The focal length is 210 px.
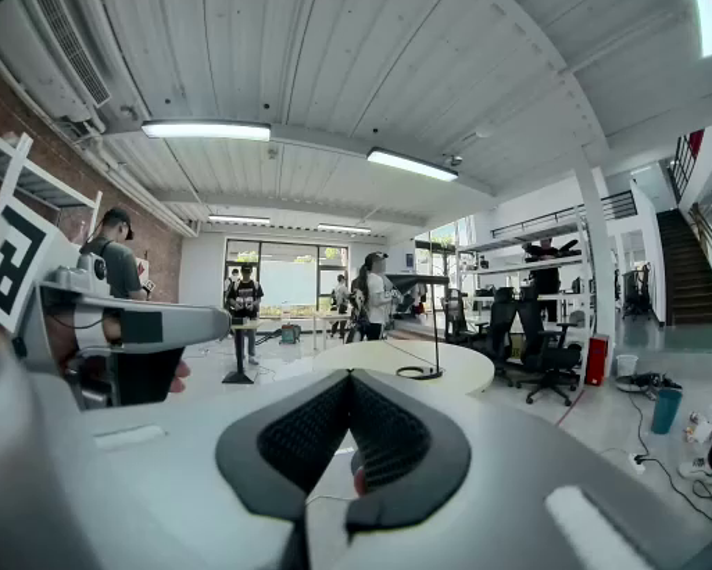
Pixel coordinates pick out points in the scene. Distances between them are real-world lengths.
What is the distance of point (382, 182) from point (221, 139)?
1996mm

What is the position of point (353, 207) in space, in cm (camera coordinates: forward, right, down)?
(346.7, -4.6, -134.5)

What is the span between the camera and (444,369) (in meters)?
0.837

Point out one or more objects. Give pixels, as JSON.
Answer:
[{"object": "lamp", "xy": [425, 278]}]

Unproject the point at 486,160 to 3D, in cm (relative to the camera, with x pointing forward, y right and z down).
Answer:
(196.1, 152.6, -142.5)

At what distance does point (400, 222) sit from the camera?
3.790 metres

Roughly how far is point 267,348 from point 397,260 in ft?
10.743

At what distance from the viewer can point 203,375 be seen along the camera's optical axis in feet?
6.592

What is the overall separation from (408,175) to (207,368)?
354.4cm

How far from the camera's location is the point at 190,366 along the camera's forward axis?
7.109 ft

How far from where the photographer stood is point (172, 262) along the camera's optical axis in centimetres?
339.6

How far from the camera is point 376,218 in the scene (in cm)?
365.0

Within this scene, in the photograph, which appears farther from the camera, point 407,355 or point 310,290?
point 310,290

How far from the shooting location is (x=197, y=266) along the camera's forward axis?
3.801 meters

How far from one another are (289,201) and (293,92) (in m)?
2.022

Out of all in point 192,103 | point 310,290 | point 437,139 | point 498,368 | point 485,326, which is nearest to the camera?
point 192,103

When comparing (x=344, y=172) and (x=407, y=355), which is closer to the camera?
(x=407, y=355)

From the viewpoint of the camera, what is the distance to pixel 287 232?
431.4 centimetres
